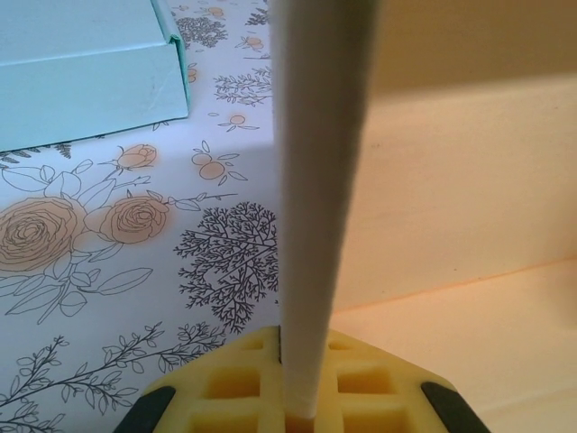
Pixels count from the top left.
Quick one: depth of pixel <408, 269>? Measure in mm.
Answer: Maybe 120 mm.
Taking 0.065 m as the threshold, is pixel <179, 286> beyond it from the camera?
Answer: Yep
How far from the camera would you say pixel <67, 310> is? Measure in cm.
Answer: 13 cm, roughly.
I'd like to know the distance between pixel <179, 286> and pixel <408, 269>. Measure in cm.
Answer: I'd say 9 cm.
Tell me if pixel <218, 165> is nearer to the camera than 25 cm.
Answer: Yep
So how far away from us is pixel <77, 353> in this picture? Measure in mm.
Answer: Estimated at 118 mm.
